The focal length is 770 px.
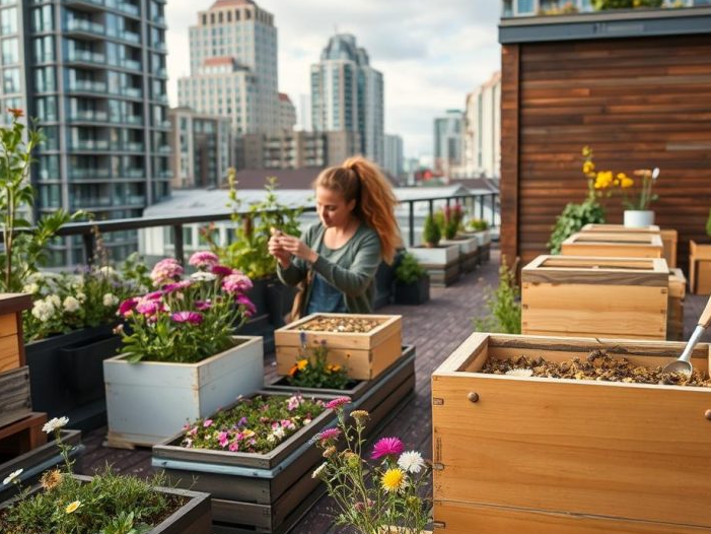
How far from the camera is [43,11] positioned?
55.8m

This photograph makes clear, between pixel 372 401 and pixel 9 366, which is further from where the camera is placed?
pixel 372 401

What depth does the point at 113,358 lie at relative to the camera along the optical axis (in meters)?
3.30

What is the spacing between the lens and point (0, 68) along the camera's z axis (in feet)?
183

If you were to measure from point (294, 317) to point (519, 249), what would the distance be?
13.5 feet

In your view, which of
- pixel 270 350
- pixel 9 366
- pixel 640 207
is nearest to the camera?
pixel 9 366

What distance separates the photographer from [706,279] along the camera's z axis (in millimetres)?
7315

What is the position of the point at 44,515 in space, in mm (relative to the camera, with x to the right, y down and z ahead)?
(-736, 586, 1805)

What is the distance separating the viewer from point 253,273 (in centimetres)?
557

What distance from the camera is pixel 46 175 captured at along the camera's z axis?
188 ft

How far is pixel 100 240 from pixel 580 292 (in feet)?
8.31

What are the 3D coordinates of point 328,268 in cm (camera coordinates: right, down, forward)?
(-13, 1, 378)

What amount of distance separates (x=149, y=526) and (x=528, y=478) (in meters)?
0.87

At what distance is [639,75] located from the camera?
730 centimetres

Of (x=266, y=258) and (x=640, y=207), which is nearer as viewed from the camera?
(x=266, y=258)

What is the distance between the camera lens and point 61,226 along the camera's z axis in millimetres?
3719

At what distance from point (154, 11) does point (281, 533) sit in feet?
218

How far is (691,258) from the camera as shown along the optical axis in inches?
290

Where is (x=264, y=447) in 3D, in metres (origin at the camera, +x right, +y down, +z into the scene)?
(-0.30, 0.60, 2.55)

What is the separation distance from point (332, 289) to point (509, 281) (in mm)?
2891

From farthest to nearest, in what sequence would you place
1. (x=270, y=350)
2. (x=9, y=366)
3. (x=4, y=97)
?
(x=4, y=97) → (x=270, y=350) → (x=9, y=366)

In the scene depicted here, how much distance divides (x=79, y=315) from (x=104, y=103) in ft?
192

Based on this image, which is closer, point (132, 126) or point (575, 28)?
point (575, 28)
